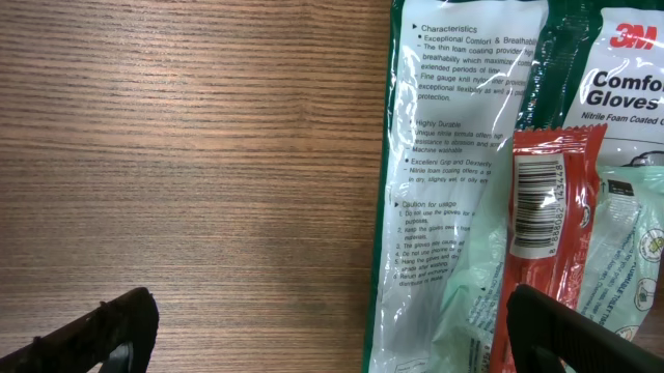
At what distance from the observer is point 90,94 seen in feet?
0.437

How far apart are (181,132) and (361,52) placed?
80mm

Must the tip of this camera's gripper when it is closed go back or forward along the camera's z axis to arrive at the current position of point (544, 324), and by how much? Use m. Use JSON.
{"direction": "back", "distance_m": 0.022}

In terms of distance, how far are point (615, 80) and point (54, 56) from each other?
21.4 centimetres

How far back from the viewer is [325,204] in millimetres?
149

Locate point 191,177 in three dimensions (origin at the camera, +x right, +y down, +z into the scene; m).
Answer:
(-0.060, -0.004, 0.143)

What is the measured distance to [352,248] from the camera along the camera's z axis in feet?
0.507

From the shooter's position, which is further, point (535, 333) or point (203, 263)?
point (203, 263)

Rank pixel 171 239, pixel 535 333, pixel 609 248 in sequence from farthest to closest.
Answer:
pixel 171 239 → pixel 609 248 → pixel 535 333

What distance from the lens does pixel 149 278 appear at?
0.508 ft

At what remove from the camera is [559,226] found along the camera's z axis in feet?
0.328

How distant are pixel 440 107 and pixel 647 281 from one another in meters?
0.099

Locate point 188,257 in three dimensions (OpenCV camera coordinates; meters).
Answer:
(-0.066, 0.032, 0.153)

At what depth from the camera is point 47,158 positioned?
0.139 m

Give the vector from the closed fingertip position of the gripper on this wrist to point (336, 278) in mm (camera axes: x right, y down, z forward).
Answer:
(3, 9, 63)

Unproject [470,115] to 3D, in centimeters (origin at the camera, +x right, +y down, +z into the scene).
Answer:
(5.2, -2.7, 12.8)

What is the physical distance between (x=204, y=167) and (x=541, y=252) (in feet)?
0.419

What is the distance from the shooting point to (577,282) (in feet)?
0.363

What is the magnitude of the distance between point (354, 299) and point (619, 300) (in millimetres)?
104

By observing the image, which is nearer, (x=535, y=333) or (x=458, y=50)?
(x=535, y=333)

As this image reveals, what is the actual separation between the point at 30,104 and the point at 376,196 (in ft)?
0.478

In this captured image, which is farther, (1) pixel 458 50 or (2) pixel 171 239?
(2) pixel 171 239

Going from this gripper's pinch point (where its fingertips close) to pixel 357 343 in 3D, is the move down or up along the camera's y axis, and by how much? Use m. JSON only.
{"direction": "down", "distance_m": 0.044}

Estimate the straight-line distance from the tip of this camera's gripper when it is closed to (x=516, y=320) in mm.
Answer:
49

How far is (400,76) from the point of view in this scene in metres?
0.125

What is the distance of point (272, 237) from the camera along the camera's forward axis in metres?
0.152

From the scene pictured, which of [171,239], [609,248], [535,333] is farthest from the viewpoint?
[171,239]
